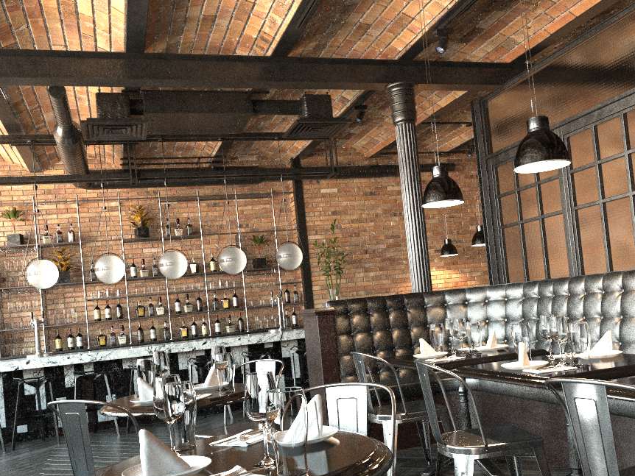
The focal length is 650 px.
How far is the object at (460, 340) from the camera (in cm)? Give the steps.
Opposite edges: (460, 319), (462, 356)
Actual size ≈ 23.9 cm
Apparent size = sqrt((462 - 460)^2 + (356 - 319)^2) = 37 px
Depth = focal length * actual size / apparent size = 650 * 23.9 / 37 = 419.9 cm
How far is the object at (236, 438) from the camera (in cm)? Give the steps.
Opposite edges: (212, 446), (260, 428)
Actual size ≈ 16.6 cm
Apparent size = sqrt((260 - 212)^2 + (446 - 428)^2) = 51 px
Depth = focal length * actual size / apparent size = 650 * 16.6 / 51 = 211.6 cm
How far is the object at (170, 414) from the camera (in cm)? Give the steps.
Opposite edges: (171, 375), (171, 449)
Actual size ≈ 22.0 cm
Apparent size = 449 - 375 = 74 px
Depth = focal length * actual size / apparent size = 650 * 22.0 / 74 = 193.2 cm
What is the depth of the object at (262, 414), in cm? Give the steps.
Opposite edges: (266, 372), (266, 469)
Actual size ≈ 25.9 cm
Apparent size = 469 - 372 = 97 px
Depth = focal length * actual size / apparent size = 650 * 25.9 / 97 = 173.6 cm
